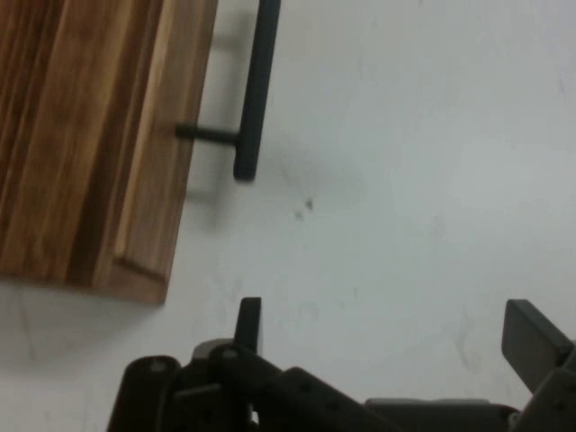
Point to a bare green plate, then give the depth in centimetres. I don't see the bare green plate anywhere in the frame.
Give the depth of the handle at pixel 254,89 relative to the camera. The camera depth at the handle at pixel 254,89 is 33.3 centimeters.
